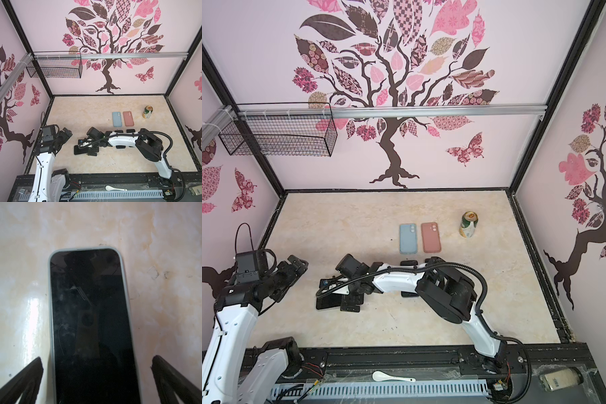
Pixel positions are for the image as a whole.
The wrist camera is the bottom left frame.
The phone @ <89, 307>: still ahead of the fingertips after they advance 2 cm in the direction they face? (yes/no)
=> yes
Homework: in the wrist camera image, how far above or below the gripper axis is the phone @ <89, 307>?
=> That's 3.4 cm up, gripper frame.
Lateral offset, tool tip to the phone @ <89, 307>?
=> About 0.9 cm left, I think.
